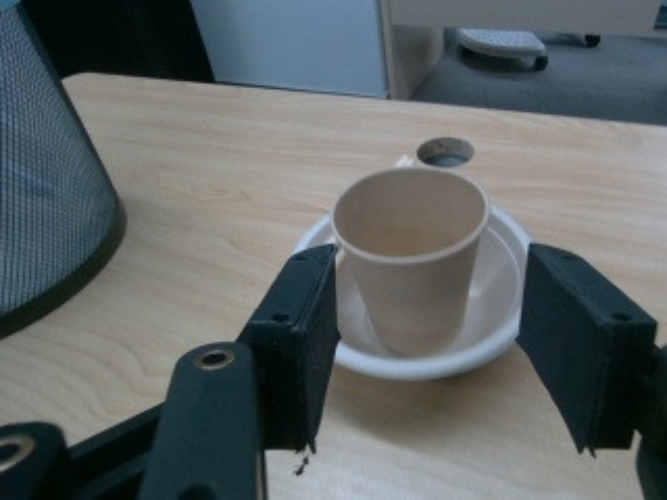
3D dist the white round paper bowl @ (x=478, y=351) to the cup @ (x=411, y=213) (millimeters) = 80
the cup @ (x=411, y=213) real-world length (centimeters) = 9.5
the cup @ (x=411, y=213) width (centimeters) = 6.3
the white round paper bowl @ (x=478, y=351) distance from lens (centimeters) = 20.5
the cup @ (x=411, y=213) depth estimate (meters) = 0.241
